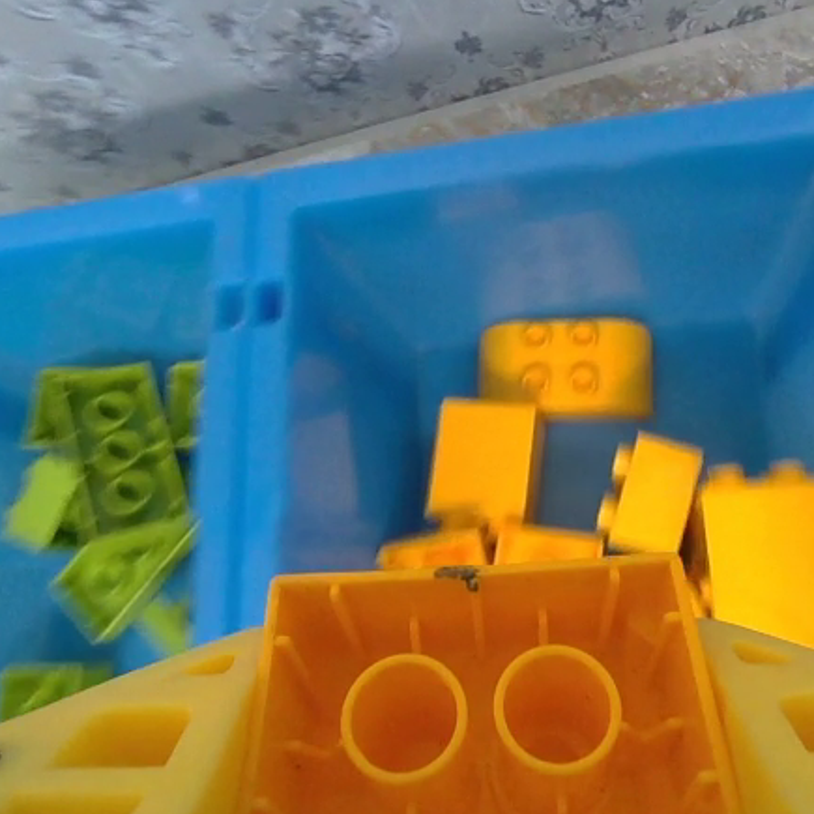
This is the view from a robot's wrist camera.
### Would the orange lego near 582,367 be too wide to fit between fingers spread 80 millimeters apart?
Nope

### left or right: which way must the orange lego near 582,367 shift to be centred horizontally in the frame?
Left

